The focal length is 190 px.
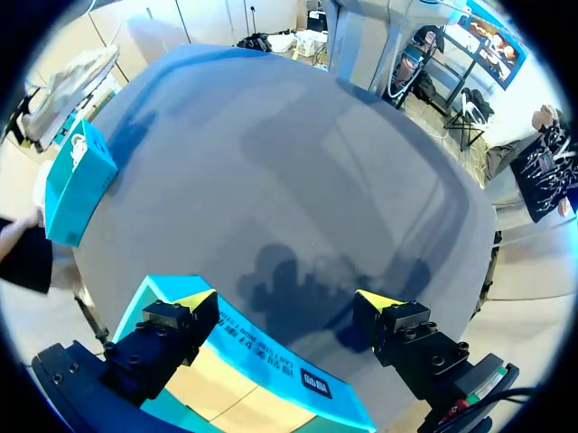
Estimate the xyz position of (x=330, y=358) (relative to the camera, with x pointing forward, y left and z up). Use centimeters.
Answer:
(27.0, -7.8, -24.6)

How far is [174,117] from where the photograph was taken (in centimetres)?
41.4

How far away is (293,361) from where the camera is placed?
24.1cm

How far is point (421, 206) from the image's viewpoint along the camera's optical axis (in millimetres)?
342

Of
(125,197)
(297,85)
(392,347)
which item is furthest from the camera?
(297,85)

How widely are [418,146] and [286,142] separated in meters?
0.34

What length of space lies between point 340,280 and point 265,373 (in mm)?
197

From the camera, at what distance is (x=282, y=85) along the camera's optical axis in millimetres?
434

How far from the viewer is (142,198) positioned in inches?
13.80

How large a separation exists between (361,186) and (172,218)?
1.258 feet

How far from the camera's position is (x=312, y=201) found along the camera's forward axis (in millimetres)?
344

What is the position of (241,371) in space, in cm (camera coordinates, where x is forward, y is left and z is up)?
(14.8, 4.7, -15.5)

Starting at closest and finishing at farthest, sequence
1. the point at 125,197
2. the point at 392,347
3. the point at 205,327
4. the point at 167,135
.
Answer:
the point at 392,347 < the point at 205,327 < the point at 125,197 < the point at 167,135

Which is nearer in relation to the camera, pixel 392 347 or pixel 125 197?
pixel 392 347

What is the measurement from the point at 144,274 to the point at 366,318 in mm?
408

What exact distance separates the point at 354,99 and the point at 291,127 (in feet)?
0.70

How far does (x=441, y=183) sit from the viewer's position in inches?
14.06

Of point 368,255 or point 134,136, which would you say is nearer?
point 368,255

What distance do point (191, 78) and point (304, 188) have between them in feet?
1.94

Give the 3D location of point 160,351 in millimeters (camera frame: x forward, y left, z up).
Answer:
(42, 43, -44)

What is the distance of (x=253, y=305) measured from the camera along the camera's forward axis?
298mm

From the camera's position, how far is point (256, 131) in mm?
388

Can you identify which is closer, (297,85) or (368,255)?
(368,255)
